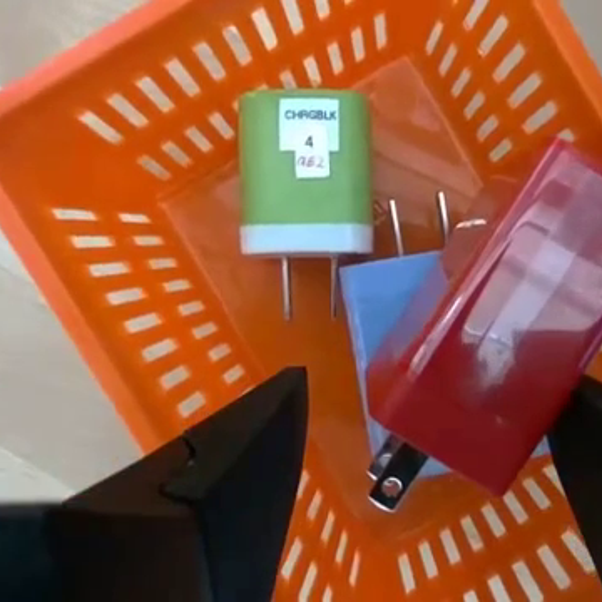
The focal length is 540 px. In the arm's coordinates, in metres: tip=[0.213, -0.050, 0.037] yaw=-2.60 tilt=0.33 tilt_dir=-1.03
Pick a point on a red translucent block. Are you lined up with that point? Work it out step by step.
Red translucent block: at (517, 318)
Spot straight below the gripper: (433, 390)
Gap right in the image: about 0.011 m
Gap up in the image: about 0.016 m
Image right, in the arm's axes = (cos(yaw), sin(yaw)) = (cos(-2.60), sin(-2.60)) = (-0.857, -0.516)
Image up, in the arm's axes = (-sin(yaw), cos(yaw)) = (0.516, -0.857)
Move = gap right * image right + gap up * image up = 0.011 * (-0.857, -0.516) + 0.016 * (0.516, -0.857) = (-0.001, -0.019) m
Goal = tip + move = (0.213, -0.050) + (-0.001, -0.019) = (0.212, -0.069) m
Length of the move = sqrt((-0.001)^2 + (-0.019)^2) = 0.019 m
Lined up (within 0.02 m)? 0.019 < 0.02, so yes
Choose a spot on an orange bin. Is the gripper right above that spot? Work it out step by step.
Orange bin: at (51, 117)
Spot straight below the gripper: (433, 390)
Gap right in the image: about -0.076 m
Gap up in the image: about 0.054 m
Image right, in the arm's axes = (cos(yaw), sin(yaw)) = (cos(-2.60), sin(-2.60)) = (-0.857, -0.516)
Image up, in the arm's axes = (-sin(yaw), cos(yaw)) = (0.516, -0.857)
Move = gap right * image right + gap up * image up = -0.076 * (-0.857, -0.516) + 0.054 * (0.516, -0.857) = (0.093, -0.007) m
Goal = tip + move = (0.213, -0.050) + (0.093, -0.007) = (0.306, -0.057) m
Length of the move = sqrt(0.093^2 + (-0.007)^2) = 0.093 m
Lined up (within 0.02 m)? 0.093 >= 0.02, so no
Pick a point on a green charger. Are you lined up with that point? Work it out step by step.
Green charger: at (295, 174)
Spot straight below the gripper: (433, 390)
Gap right in the image: about -0.030 m
Gap up in the image: about 0.046 m
Image right, in the arm's axes = (cos(yaw), sin(yaw)) = (cos(-2.60), sin(-2.60)) = (-0.857, -0.516)
Image up, in the arm's axes = (-sin(yaw), cos(yaw)) = (0.516, -0.857)
Move = gap right * image right + gap up * image up = -0.030 * (-0.857, -0.516) + 0.046 * (0.516, -0.857) = (0.049, -0.024) m
Goal = tip + move = (0.213, -0.050) + (0.049, -0.024) = (0.262, -0.074) m
Length of the move = sqrt(0.049^2 + (-0.024)^2) = 0.055 m
Lined up (within 0.02 m)? 0.055 >= 0.02, so no
